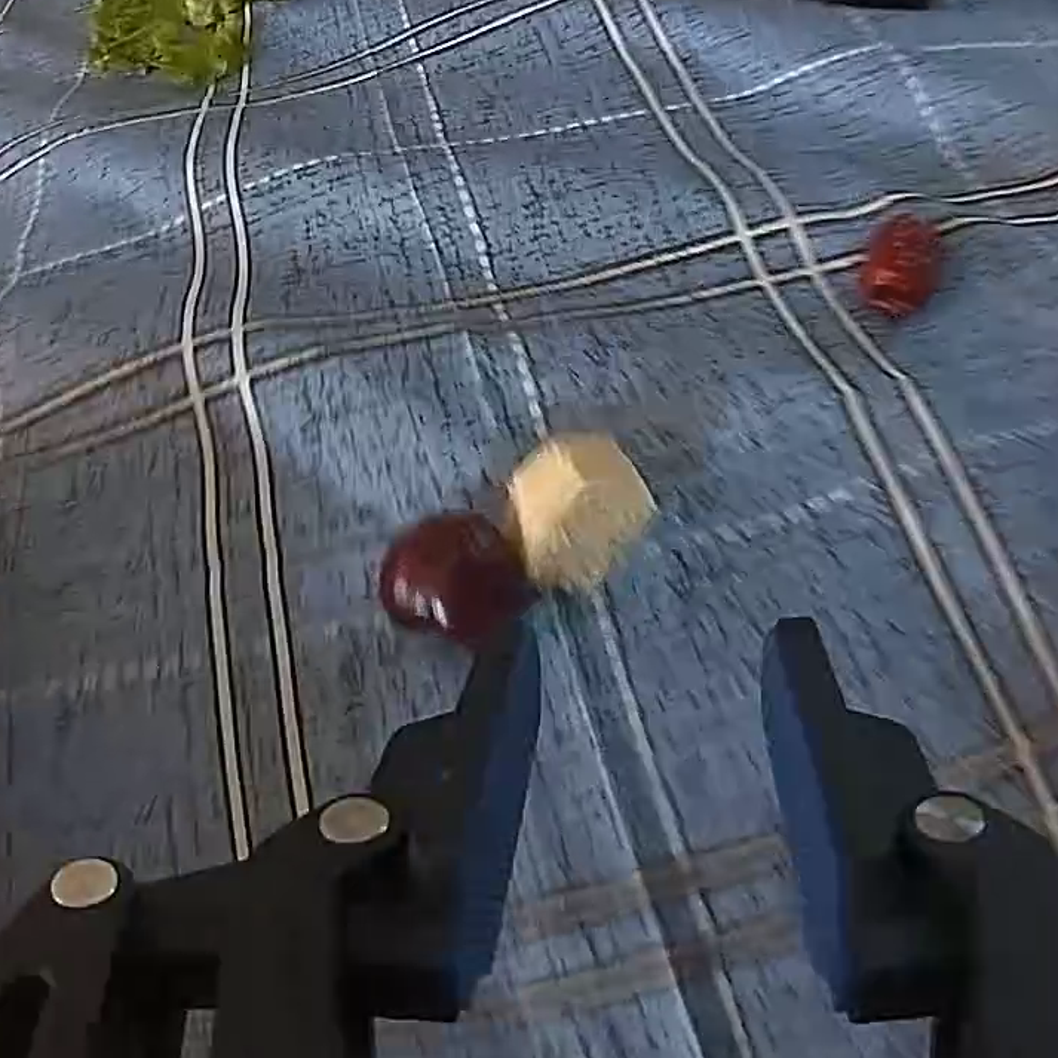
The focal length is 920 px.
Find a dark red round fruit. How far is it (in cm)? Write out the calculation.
Position in the image: (453, 576)
Edges: (395, 619), (509, 542)
Apparent size = sqrt((509 - 395)^2 + (619 - 542)^2) = 138 px
Real size ≈ 2.8 cm
Depth = focal length * real size / apparent size = 920 * 2.8 / 138 = 18.7 cm
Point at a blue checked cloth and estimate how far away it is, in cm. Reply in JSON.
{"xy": [545, 168], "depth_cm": 27.1}
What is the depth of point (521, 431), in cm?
21.2
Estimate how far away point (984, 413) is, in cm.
21.8
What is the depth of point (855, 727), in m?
0.094
